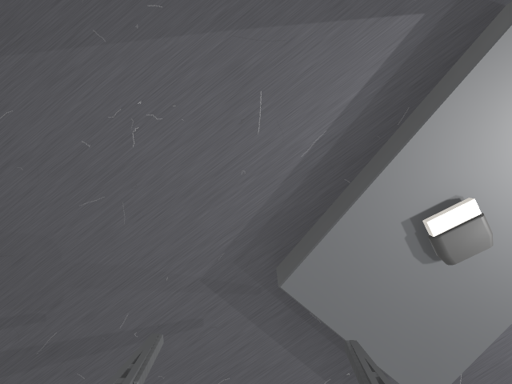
sideways move to the plug (mm; count right as positive): 106
the box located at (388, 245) L/R of the jaws: right
claw tip to pixel (104, 196) distance (mm): 131
L/R offset from the fingertips to pixel (154, 7) (mm; count right as positive): -61
Vertical TCP aim correction toward the box (wrist cam): up
horizontal and vertical end effector correction for pixel (458, 219) (mm; use signs: + is right and down): [107, -60]
